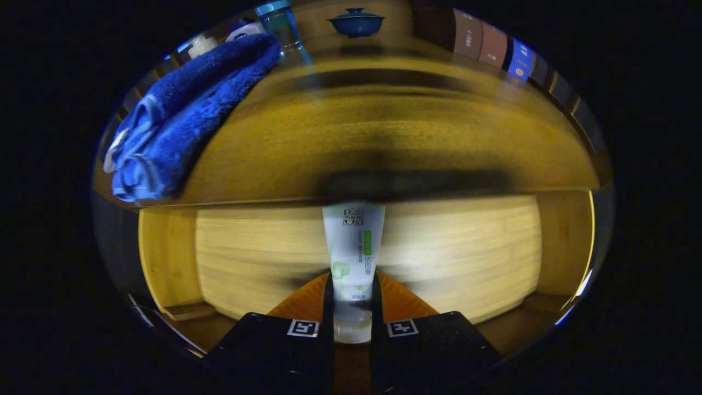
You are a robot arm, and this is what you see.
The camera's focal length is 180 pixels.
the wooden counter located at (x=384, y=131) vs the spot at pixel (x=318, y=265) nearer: the wooden counter located at (x=384, y=131)
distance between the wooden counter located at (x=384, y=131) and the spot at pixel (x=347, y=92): 37 mm
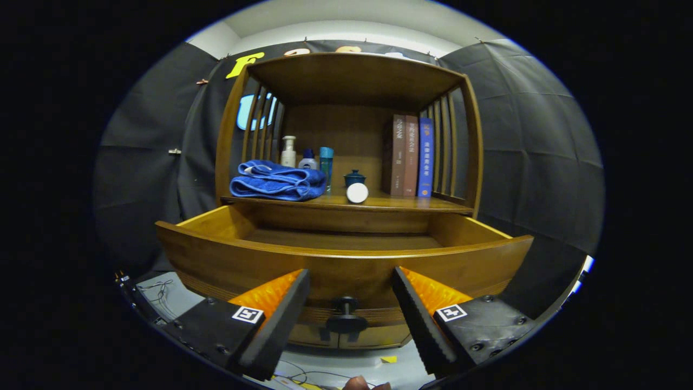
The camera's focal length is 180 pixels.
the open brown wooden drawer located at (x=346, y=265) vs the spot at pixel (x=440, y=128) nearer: the open brown wooden drawer located at (x=346, y=265)
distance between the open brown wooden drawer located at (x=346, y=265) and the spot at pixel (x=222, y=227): 264 mm
